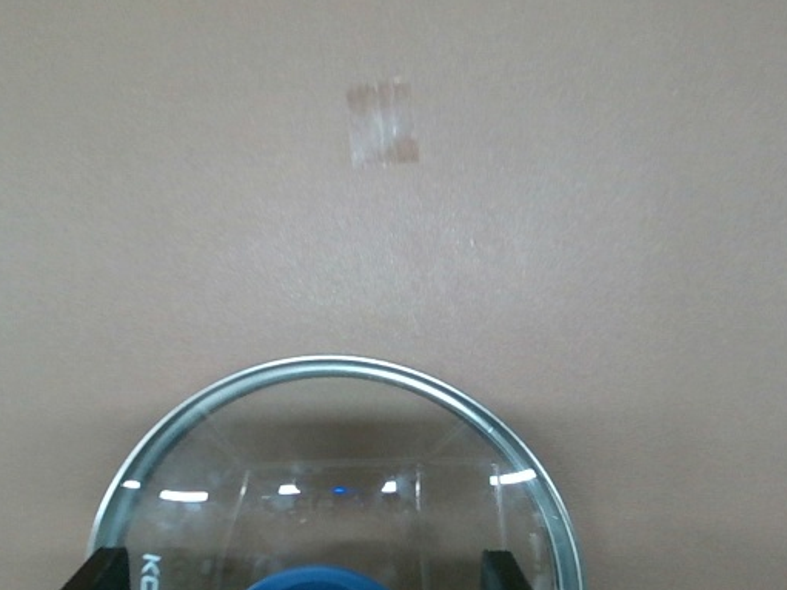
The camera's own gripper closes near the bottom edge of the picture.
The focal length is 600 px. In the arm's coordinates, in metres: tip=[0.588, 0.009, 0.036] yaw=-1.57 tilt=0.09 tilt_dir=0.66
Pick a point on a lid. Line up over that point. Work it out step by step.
Lid: pixel (356, 464)
Going straight down, the gripper lands at: (307, 562)
Offset right in the image: about 0.012 m
Offset up in the image: about 0.017 m
Image right, in the arm's axes = (cos(yaw), sin(yaw)) = (cos(-1.57), sin(-1.57)) = (0.001, -1.000)
Image up, in the arm's axes = (-sin(yaw), cos(yaw)) = (1.000, 0.001)
Move = offset right * image right + offset up * image up = 0.012 * (0.001, -1.000) + 0.017 * (1.000, 0.001) = (0.017, -0.012) m
New position = tip + move = (0.588, 0.009) + (0.017, -0.012) = (0.605, -0.003) m
Length of the move = sqrt(0.017^2 + (-0.012)^2) = 0.021 m
Lined up already (within 0.02 m)? 0.021 >= 0.02, so no
